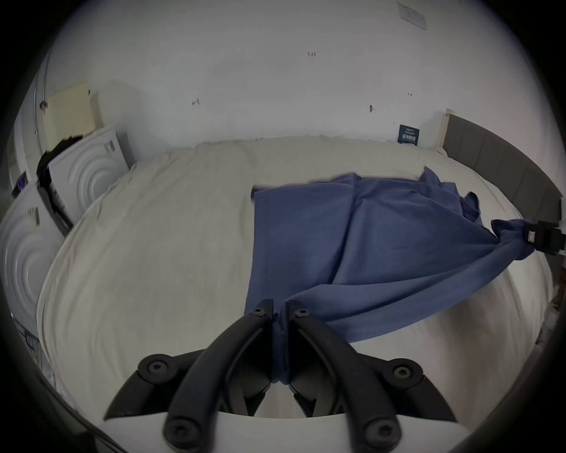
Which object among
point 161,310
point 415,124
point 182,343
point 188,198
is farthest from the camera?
point 415,124

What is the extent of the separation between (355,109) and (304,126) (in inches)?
12.23

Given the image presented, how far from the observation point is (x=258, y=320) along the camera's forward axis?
0.081 meters

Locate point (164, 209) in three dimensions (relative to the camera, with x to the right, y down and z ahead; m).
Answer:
(-0.285, -0.042, 0.336)

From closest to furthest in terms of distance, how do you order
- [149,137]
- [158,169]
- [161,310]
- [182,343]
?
[182,343], [161,310], [158,169], [149,137]

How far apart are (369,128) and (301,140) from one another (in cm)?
47.4

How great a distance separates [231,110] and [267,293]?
0.953 metres

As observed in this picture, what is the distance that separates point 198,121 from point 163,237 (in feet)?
2.810

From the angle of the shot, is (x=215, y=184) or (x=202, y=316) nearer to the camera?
(x=202, y=316)

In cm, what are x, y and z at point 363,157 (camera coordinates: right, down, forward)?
(28.4, -25.0, 52.4)

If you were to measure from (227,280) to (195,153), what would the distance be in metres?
0.697

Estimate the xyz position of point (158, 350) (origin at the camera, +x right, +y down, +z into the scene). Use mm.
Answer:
(-156, 155, 133)

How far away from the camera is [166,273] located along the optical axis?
8.52 inches

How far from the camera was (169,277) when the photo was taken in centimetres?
21.2

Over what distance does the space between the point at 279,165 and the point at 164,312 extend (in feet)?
1.438

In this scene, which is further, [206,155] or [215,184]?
[206,155]

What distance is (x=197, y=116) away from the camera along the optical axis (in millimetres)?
754

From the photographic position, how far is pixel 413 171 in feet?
1.481

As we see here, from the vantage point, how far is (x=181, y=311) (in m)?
0.176

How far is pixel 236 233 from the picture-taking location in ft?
0.887

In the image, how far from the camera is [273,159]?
1.654 ft

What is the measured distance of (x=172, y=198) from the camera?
368 mm

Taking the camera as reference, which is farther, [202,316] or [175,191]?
[175,191]
